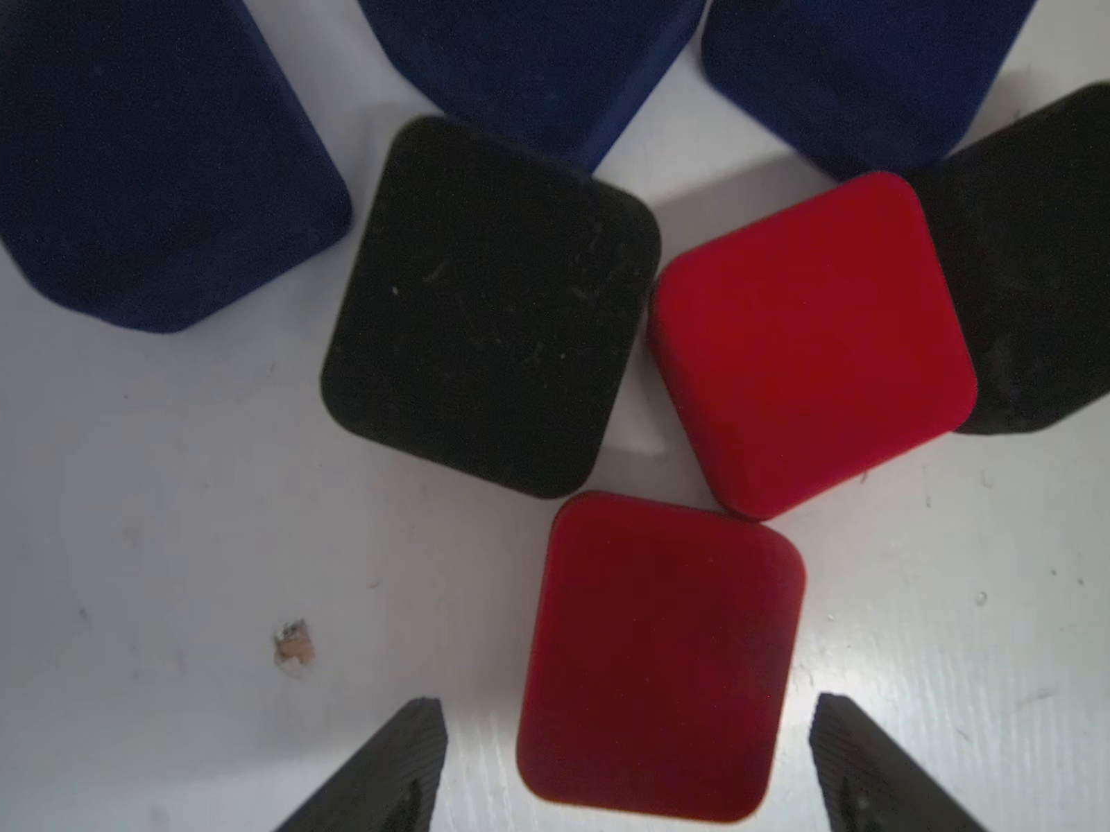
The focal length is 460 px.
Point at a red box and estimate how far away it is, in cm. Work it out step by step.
Position in the image: (809, 348)
Edges: (676, 408), (947, 289)
Span in pixels = sqrt((947 - 676)**2 + (408 - 289)**2) = 296 px
True span ~ 6.4 cm
Depth = focal length * true span / span in pixels = 460 * 6.4 / 296 = 9.9 cm
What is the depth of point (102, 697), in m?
0.110
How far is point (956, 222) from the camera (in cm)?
10.9
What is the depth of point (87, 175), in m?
0.091
